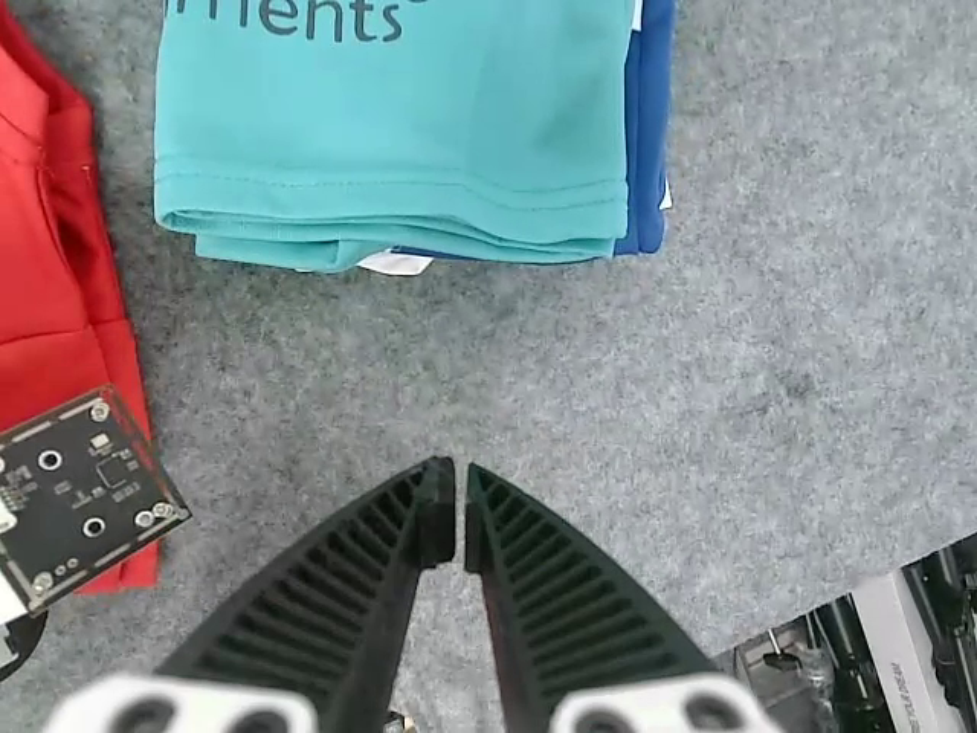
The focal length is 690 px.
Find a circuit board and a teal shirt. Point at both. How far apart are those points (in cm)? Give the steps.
Circuit board: pixel (77, 506), depth ≈ 17.5 cm
Teal shirt: pixel (399, 124), depth ≈ 21.3 cm
Gap in the image plane ≈ 13.4 cm
Depth gap = 21.3 - 17.5 = 3.8 cm
Total distance = √(gap in the image plane² + depth gap²) = √(13.4² + 3.8²) = 13.9 cm
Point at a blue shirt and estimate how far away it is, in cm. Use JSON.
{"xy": [655, 124], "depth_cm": 22.2}
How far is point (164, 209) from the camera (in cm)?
19.8
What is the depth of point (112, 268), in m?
0.248
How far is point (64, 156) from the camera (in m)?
0.238
